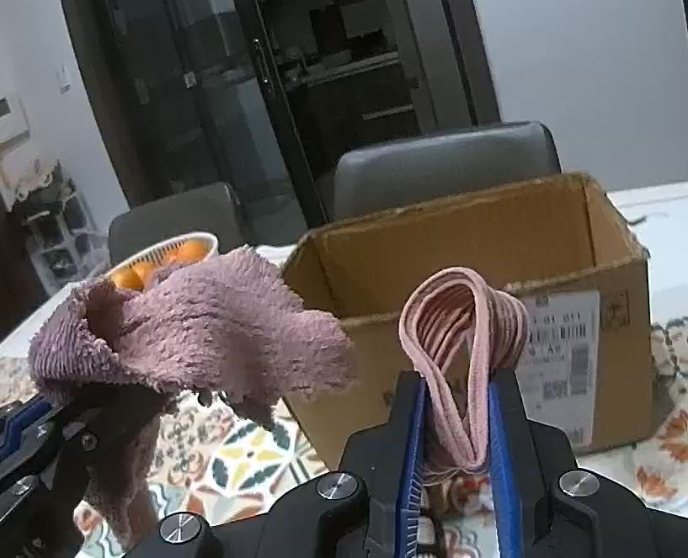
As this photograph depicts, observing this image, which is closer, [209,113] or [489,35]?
[489,35]

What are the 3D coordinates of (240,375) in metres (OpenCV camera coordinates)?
(-0.031, 0.028, 0.149)

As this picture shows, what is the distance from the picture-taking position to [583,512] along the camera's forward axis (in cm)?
6.7

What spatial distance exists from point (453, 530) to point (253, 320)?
235 mm

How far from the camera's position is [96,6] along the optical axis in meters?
1.768

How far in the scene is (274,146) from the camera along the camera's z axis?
1.849m

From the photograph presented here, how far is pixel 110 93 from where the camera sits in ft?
6.335

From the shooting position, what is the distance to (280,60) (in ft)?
12.499

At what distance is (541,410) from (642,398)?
66 millimetres

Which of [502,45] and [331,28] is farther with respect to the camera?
[331,28]

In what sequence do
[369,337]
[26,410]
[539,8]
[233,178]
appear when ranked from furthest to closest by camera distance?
[233,178]
[539,8]
[369,337]
[26,410]

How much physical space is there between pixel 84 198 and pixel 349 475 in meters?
2.448

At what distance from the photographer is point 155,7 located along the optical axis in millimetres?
1707

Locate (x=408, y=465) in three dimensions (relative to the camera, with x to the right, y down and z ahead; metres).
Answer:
(0.010, 0.033, 0.086)

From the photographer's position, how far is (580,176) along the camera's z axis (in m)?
0.351

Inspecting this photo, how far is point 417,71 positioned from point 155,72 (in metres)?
1.038

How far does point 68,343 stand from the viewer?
130 mm
